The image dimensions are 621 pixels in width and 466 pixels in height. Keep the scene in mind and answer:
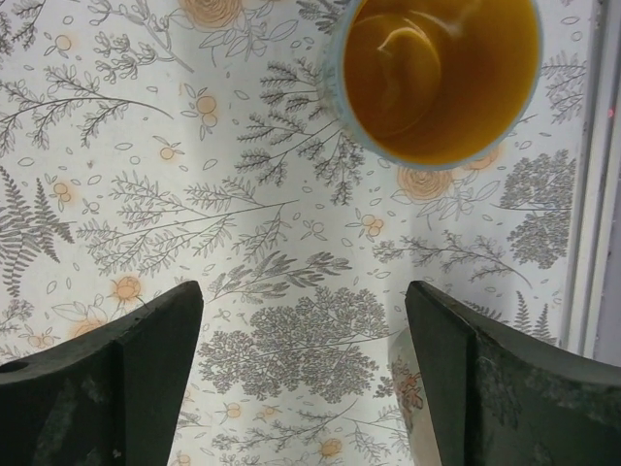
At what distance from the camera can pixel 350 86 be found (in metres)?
0.28

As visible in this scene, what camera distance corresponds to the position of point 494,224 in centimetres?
31.4

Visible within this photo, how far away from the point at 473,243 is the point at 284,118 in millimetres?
167

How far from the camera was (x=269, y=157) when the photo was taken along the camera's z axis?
28.9cm

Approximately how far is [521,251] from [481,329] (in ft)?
0.84

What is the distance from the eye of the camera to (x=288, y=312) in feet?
1.06

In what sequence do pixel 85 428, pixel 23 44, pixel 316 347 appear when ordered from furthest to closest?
pixel 316 347 → pixel 23 44 → pixel 85 428

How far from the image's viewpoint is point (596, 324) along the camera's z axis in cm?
40.2

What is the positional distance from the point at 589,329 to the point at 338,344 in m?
0.25

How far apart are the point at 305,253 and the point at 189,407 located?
165 mm

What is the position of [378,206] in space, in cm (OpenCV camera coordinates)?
(4.9, -1.9, 30.4)

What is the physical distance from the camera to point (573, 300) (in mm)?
360

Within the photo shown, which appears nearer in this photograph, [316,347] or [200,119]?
[200,119]

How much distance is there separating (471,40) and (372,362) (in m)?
0.24

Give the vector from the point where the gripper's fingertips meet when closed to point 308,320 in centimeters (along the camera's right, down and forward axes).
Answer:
(0.1, 4.9, 17.9)

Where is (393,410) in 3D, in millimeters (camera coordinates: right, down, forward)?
(71, 153, 359)

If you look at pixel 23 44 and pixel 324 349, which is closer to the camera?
pixel 23 44

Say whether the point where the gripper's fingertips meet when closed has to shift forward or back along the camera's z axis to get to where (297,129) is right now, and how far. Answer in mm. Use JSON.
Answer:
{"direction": "forward", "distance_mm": 135}

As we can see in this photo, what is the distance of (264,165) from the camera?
0.951ft

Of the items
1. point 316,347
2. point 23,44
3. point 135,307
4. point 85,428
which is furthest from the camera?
point 316,347

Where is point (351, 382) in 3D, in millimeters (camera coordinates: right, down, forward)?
(34, 124, 348)

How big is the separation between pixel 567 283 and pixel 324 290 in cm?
20.9

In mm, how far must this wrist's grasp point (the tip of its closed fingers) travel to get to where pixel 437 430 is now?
61

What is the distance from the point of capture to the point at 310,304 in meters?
0.32

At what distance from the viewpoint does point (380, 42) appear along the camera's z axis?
0.882 ft

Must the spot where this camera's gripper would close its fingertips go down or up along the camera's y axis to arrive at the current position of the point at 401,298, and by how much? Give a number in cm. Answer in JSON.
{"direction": "down", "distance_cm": 3.1}

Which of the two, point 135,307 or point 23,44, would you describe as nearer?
point 23,44
